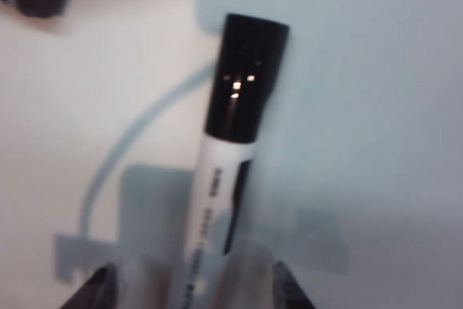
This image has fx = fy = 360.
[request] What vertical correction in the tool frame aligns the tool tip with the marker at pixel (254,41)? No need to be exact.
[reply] 5 centimetres up.
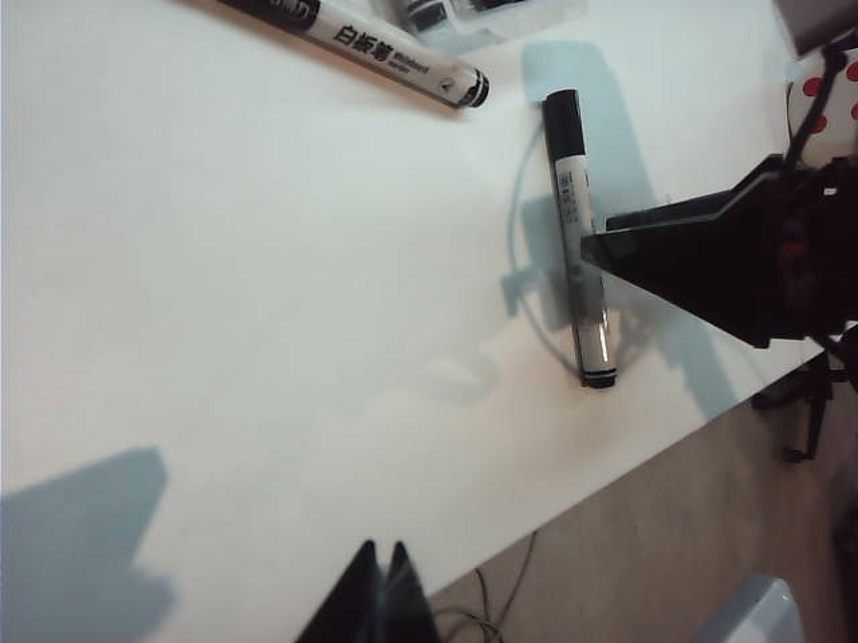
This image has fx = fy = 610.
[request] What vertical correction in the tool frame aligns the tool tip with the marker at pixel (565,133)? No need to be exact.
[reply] 2 centimetres up.
